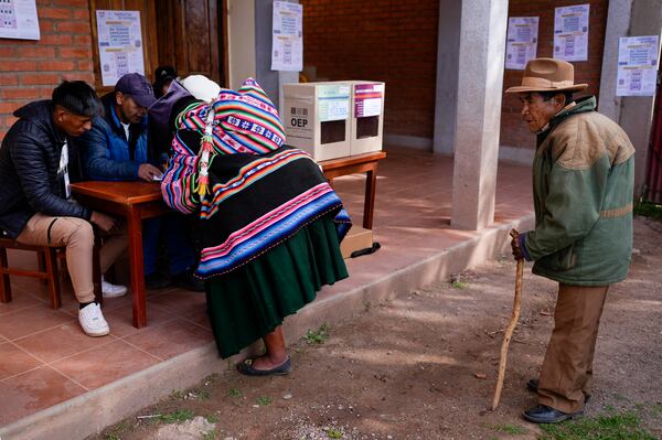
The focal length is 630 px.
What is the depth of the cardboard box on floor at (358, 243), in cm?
513.7
